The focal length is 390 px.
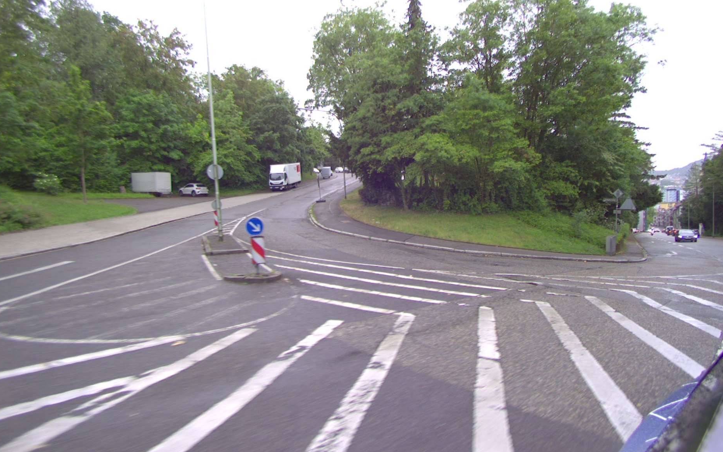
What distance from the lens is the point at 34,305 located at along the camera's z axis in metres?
6.22

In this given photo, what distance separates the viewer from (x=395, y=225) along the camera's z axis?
20686 millimetres

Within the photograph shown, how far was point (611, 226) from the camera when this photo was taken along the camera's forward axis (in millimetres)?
26365

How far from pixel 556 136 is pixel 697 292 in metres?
19.4

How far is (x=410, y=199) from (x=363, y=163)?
3.86 meters

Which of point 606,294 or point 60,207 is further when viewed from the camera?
point 60,207

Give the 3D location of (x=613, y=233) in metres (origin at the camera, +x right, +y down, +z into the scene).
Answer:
(14.01, 0.39, 21.91)

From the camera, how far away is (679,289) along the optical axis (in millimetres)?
8716

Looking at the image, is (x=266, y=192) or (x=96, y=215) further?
(x=266, y=192)

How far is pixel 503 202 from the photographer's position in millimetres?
24457

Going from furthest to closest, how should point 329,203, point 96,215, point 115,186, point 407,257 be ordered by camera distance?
1. point 115,186
2. point 329,203
3. point 96,215
4. point 407,257

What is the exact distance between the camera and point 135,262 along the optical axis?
10699 millimetres

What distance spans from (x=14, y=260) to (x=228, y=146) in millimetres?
39656

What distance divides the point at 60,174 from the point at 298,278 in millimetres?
41884

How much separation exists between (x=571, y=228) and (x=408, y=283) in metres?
17.5

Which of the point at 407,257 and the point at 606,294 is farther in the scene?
the point at 407,257

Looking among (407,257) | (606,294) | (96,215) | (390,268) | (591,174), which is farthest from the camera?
(591,174)

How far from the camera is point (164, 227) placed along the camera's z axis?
2036 cm

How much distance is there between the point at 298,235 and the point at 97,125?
22.9 metres

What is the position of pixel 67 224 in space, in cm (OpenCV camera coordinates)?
(-1618, -10, 2086)

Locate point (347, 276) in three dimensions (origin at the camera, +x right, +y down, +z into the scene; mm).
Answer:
(-359, 1218, 9747)

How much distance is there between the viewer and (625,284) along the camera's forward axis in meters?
9.34

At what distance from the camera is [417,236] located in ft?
62.0
